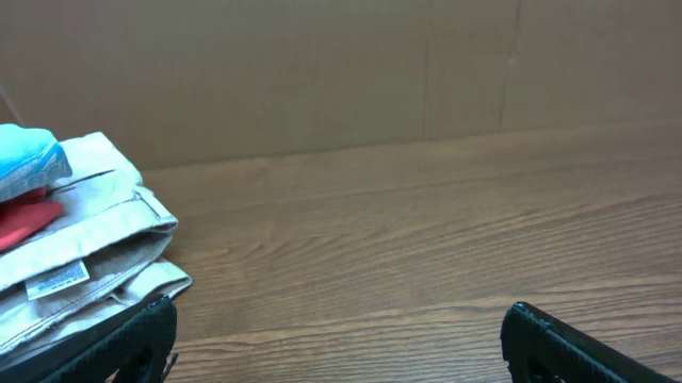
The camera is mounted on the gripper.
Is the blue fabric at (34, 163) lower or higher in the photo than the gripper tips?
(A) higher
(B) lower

A

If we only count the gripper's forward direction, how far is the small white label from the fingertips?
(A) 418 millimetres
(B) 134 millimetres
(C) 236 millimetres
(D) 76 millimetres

B

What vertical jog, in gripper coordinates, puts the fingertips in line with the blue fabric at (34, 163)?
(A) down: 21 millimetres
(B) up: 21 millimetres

A

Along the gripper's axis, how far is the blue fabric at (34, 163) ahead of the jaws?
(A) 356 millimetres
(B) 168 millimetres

B

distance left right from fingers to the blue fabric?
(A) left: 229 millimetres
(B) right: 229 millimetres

A

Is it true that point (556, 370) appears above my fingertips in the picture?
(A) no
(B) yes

A

